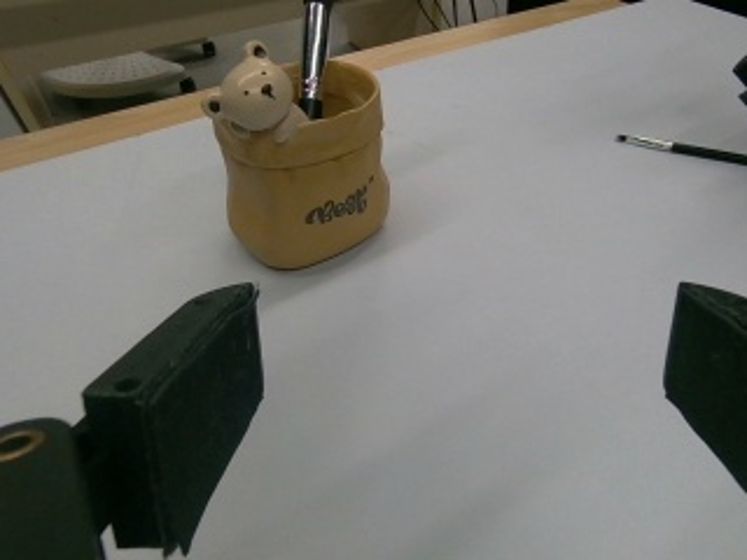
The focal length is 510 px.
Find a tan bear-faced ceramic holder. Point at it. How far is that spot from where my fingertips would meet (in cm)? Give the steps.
Where the fingertips would meet: pixel (454, 313), depth ≈ 11.4 cm
Tan bear-faced ceramic holder: pixel (309, 185), depth ≈ 22.8 cm
Forward = object depth − fingertip depth = 22.8 − 11.4 = 11.4 cm
Right of the fingertips ≈ -5.6 cm
Down from the fingertips ≈ -5.0 cm
Straight-line distance = √(forward² + right² + down²) = √(11.4² + (-5.6)² + (-5.0)²) = 13.6 cm
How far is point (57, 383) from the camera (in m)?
0.213
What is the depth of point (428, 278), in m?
0.256
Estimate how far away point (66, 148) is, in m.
0.384
